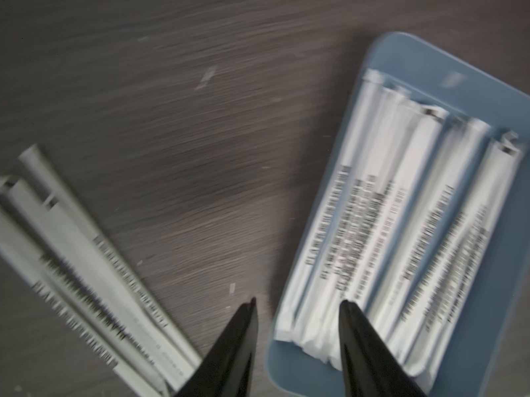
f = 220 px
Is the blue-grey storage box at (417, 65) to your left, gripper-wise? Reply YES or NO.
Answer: NO
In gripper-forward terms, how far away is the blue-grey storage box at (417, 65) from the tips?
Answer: 140 millimeters
